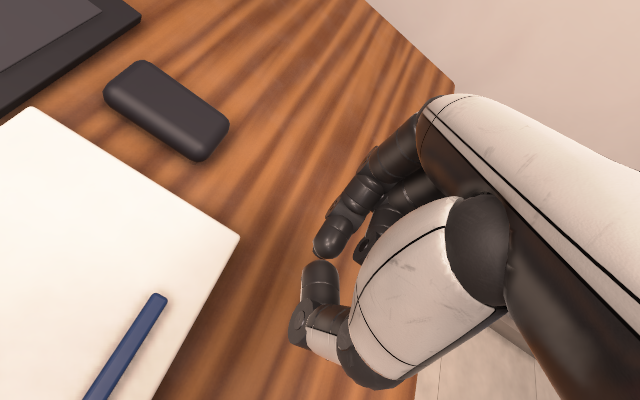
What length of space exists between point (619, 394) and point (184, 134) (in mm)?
312

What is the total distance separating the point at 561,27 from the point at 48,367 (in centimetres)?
96.9

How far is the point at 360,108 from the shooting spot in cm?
50.9

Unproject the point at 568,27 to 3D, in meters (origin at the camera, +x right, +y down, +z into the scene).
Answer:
(0.514, -0.357, 0.752)

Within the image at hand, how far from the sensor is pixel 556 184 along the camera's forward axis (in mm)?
86

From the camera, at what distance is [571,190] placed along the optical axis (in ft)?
0.272

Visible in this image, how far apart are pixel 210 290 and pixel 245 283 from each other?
0.040 metres

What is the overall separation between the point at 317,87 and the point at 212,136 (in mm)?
199

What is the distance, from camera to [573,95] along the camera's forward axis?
847 mm

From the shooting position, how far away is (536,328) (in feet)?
0.263

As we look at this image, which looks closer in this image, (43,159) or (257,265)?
(43,159)

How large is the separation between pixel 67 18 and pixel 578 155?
1.247 ft

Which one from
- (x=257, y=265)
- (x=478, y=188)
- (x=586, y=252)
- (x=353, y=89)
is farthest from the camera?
(x=353, y=89)

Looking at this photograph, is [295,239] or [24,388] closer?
[24,388]

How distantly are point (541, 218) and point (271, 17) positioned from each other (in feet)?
1.594

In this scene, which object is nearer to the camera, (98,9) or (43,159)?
(43,159)

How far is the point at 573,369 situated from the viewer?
0.236 feet

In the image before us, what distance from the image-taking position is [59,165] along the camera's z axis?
0.253 meters

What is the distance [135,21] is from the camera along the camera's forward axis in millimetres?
350

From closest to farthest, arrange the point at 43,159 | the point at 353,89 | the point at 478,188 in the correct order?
1. the point at 478,188
2. the point at 43,159
3. the point at 353,89

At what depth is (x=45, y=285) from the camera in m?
0.221

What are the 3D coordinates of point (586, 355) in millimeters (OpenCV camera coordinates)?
(51, 30, 69)

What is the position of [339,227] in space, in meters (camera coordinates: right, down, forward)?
(0.012, 0.017, 0.224)
